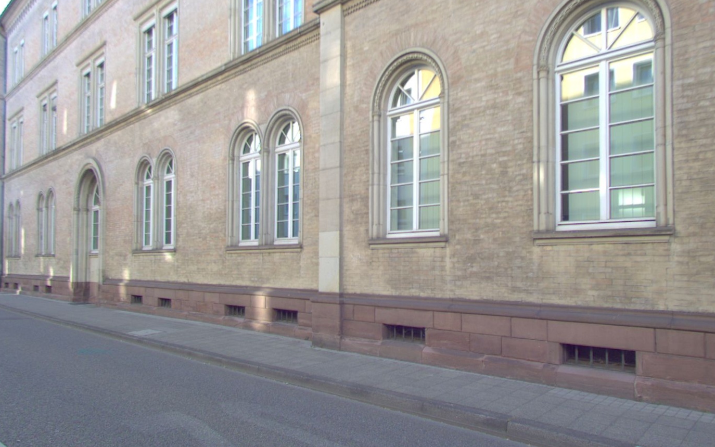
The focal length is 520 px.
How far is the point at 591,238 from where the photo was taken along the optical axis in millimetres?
5930

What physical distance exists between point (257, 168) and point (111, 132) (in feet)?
26.8

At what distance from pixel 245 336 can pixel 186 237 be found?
4203 millimetres

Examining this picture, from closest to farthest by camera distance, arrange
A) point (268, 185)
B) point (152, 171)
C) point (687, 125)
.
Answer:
point (687, 125) < point (268, 185) < point (152, 171)

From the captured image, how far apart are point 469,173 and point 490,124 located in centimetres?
68

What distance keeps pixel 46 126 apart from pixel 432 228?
21034 mm

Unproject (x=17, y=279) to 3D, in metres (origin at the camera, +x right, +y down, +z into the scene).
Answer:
(-16.31, 2.63, 25.19)

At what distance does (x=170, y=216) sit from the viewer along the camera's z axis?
1466 cm

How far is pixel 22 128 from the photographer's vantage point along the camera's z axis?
2682 cm

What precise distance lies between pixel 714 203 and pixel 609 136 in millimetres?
1384

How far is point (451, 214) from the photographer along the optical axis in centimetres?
732

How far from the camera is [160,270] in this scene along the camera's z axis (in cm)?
1454

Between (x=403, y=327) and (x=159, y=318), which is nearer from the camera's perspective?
(x=403, y=327)

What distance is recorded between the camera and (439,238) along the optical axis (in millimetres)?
7385

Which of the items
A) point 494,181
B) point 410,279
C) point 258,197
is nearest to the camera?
point 494,181

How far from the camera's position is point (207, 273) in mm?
12605

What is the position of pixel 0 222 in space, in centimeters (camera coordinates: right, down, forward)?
(-1893, -2, 2797)

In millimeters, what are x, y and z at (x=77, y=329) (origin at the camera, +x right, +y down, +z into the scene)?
(-6875, 2534, 12796)

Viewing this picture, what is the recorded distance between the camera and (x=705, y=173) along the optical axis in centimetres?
522

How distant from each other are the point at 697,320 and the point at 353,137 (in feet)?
18.5

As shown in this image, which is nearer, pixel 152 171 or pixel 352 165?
pixel 352 165

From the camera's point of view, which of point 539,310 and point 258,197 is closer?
point 539,310

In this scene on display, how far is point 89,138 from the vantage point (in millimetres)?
18676
